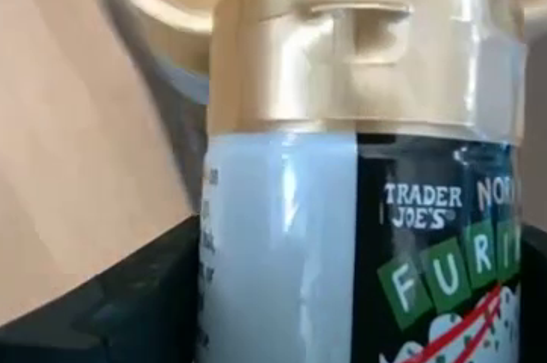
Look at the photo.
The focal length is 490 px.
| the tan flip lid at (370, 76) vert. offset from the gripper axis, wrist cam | 41 millimetres up |
